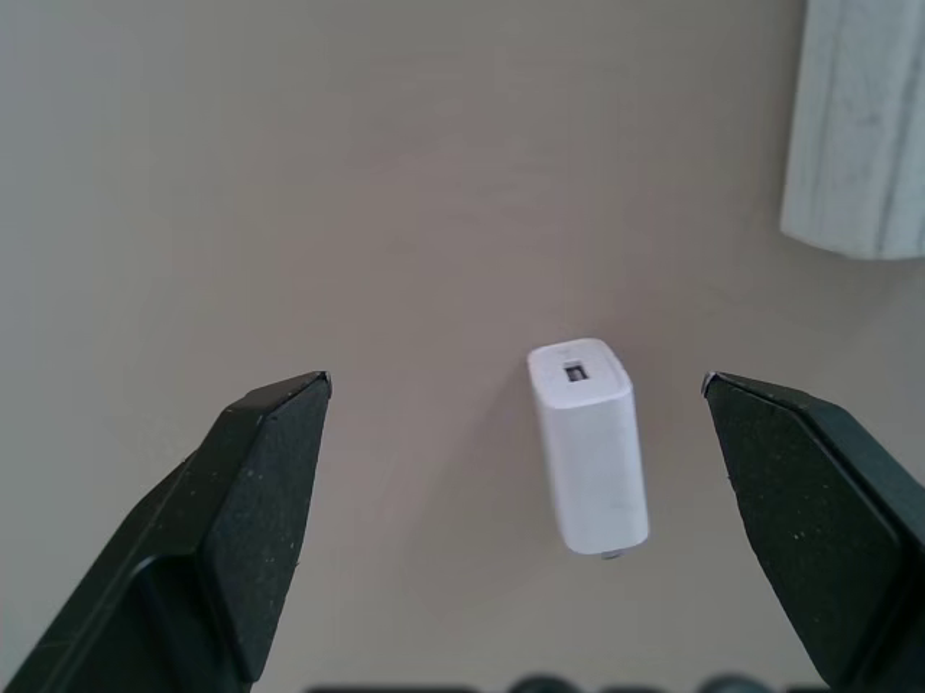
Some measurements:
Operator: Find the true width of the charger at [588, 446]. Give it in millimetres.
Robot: approx. 24 mm
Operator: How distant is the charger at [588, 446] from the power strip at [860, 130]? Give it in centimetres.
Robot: approx. 9.1 cm
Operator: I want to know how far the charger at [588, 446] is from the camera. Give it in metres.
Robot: approx. 0.141 m
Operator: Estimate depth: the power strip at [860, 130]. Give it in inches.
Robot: approx. 4.7 in
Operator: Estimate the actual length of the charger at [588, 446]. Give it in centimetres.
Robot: approx. 5.8 cm
